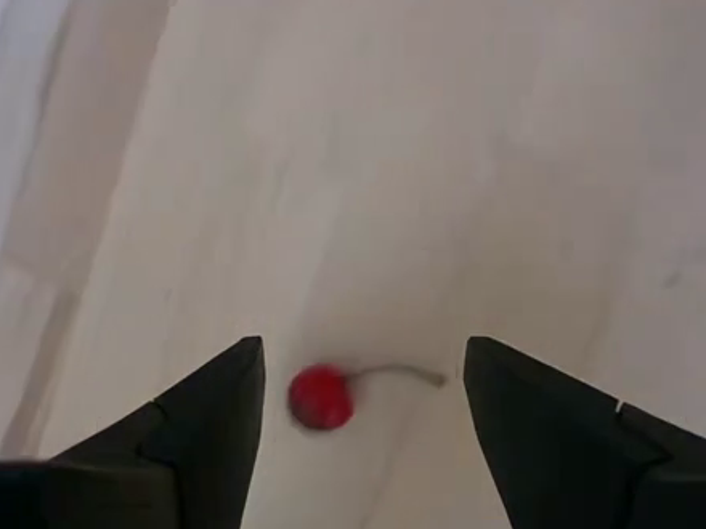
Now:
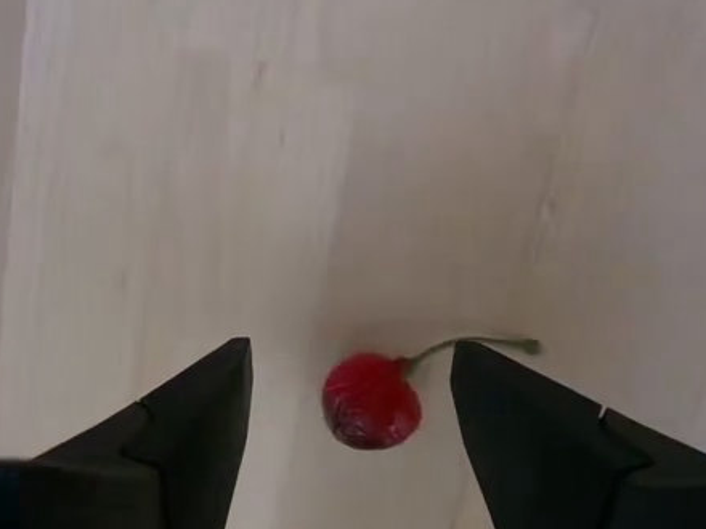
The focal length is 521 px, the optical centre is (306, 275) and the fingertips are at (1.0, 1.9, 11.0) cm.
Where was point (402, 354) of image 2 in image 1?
[349, 370]
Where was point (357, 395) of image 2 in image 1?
[311, 395]
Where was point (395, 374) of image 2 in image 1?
[340, 383]
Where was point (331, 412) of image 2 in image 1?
[293, 400]
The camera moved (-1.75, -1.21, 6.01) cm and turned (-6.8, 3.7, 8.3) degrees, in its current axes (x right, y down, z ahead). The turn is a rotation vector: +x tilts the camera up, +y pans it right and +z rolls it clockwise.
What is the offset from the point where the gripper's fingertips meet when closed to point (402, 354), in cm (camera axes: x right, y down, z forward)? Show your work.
Match in image 1: (349, 370)
Lens distortion: small
Corrected for the turn = (349, 370) rotated by (6.8, -3.7, -8.3) degrees = (324, 302)
Shift in x = 324 - 402 = -78 px
Pixels from centre = 324 - 306 = 18 px
Depth = (focal length * move right - pixels from centre * move ahead) / shift = (521 * (-1.75) - 18 * 6.01) / (-78) = (-911.75 - 108.18) / (-78) = -1019.93 / (-78) = 13.1 cm
Right of the camera = (x - centre x) * depth / focal length = (402 - 306) * 13.1 / 521 = 2.4 cm
Down from the camera = (y - centre y) * depth / focal length = (354 - 275) * 13.1 / 521 = 2.0 cm
From the fingertips = (right, down, depth) - fingertips = (2.4, 2.0, 13.1) - (1.0, 1.9, 11.0) = (1.4, 0.1, 2.1) cm
Is that point where the fingertips would close? no
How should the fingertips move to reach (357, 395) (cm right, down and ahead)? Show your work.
Match in image 1: (311, 395)
Lens distortion: small
Corrected for the turn = (311, 395) rotated by (6.8, -3.7, -8.3) degrees = (290, 332)
Shift in x = 290 - 357 = -67 px
Pixels from centre = 290 - 306 = -16 px
Depth = (focal length * move right - pixels from centre * move ahead) / shift = (521 * (-1.75) - (-16) * 6.01) / (-67) = (-911.75 - (-96.16)) / (-67) = -815.59 / (-67) = 12.2 cm
Right of the camera = (x - centre x) * depth / focal length = (357 - 306) * 12.2 / 521 = 1.2 cm
Down from the camera = (y - centre y) * depth / focal length = (395 - 275) * 12.2 / 521 = 2.8 cm
From the fingertips = (right, down, depth) - fingertips = (1.2, 2.8, 12.2) - (1.0, 1.9, 11.0) = (0.2, 0.9, 1.2) cm
Is that point where the fingertips would close? maybe
